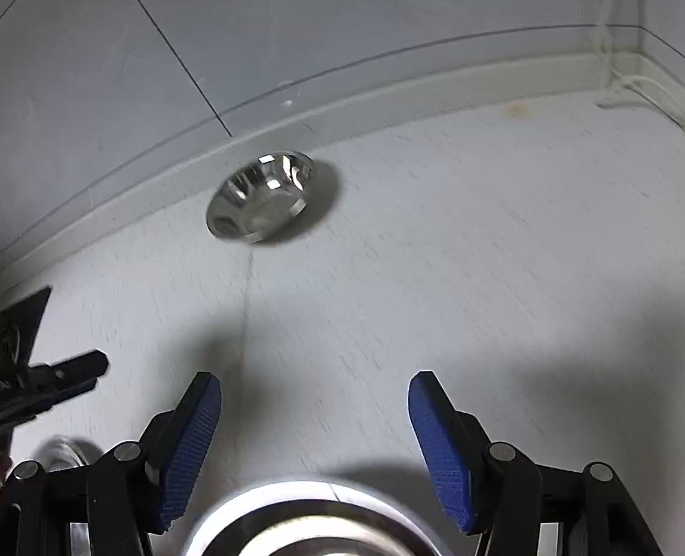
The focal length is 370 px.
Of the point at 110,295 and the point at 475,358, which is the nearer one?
the point at 475,358

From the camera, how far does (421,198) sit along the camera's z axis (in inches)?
12.23

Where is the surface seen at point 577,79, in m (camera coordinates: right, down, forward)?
(0.292, -0.240, 0.331)

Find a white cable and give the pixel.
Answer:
[607,2]

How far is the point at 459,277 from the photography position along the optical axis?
0.261 metres

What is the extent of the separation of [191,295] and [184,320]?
29 mm

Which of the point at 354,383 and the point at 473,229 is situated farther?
the point at 473,229

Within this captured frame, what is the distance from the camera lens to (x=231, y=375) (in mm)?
280

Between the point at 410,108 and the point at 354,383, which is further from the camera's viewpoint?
the point at 410,108

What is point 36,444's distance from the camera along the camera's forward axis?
31.0cm

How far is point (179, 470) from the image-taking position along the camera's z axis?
2.92 inches

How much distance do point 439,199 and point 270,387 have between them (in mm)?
208

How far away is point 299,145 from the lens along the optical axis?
0.413 metres

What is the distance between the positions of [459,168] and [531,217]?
0.271 ft

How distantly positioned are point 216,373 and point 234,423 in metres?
0.048

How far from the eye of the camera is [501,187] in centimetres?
29.0

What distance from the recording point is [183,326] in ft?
1.067

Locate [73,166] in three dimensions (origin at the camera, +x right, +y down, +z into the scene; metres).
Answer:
(-0.375, -0.162, 0.400)
